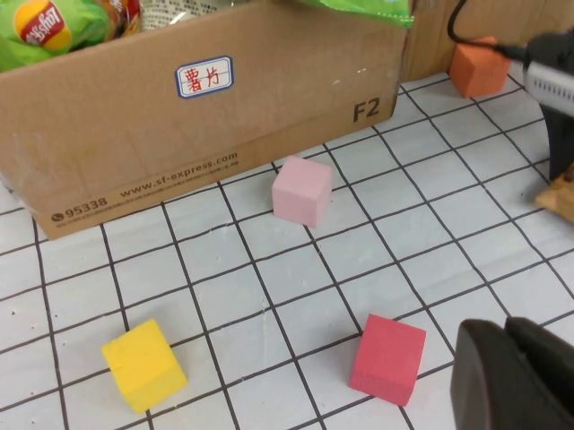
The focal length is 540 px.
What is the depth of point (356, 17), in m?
0.371
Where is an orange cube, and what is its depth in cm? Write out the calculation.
Position in the image: (477, 68)
Opposite edges: (450, 67), (506, 80)
Size in the image = √((506 − 450)² + (80 − 67)²) = 57 px
Actual size ≈ 5.1 cm
Depth = focal length × actual size / size in the image = 540 × 5.1 / 57 = 48.3 cm
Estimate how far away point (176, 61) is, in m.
0.337
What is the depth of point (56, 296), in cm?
39.2
